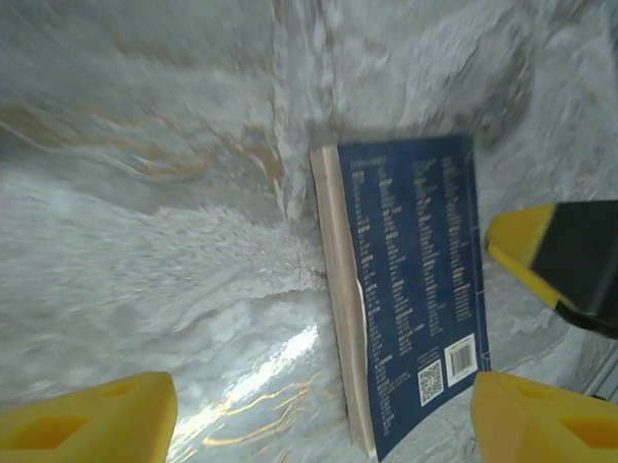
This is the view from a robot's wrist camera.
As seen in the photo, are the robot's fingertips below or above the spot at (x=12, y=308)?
Below.
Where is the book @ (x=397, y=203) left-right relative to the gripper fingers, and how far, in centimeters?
Right by 4.5 cm.
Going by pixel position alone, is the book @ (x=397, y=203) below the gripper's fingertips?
No.
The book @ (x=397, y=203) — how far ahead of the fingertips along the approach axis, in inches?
6.2 in.
